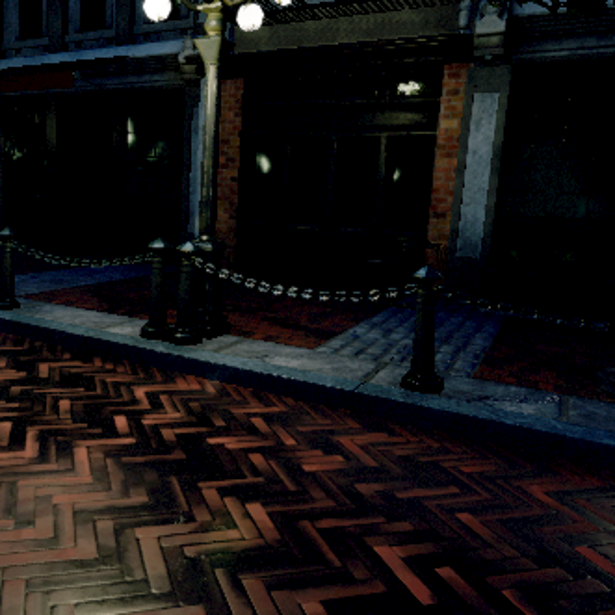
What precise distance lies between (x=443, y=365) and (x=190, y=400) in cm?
215

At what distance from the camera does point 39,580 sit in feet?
6.90

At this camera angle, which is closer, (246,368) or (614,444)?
(614,444)

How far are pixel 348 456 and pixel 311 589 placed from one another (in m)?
1.26

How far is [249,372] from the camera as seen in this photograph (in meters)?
4.48

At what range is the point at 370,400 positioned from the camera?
4.17 meters

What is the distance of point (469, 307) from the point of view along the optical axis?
26.4ft

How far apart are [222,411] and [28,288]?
4.37 m

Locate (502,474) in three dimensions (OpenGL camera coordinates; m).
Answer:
(1.02, -0.91, -3.50)

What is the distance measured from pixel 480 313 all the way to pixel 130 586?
6221mm

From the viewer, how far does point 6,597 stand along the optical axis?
199cm

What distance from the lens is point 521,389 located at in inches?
183

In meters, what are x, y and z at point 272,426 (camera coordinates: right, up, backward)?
(-0.25, -0.75, -3.82)

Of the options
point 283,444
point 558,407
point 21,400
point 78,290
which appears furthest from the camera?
point 78,290

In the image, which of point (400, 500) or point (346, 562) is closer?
point (346, 562)

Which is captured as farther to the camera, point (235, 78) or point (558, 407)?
point (235, 78)

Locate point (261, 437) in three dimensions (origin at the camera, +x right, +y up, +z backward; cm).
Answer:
(-30, -79, -363)

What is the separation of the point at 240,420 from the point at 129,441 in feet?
2.55

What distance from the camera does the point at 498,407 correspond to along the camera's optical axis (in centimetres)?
417

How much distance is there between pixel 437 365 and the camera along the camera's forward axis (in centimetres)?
510

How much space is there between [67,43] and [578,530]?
11188 mm

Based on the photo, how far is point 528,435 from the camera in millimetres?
3852

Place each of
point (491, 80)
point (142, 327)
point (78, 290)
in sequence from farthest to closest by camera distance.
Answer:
1. point (491, 80)
2. point (78, 290)
3. point (142, 327)
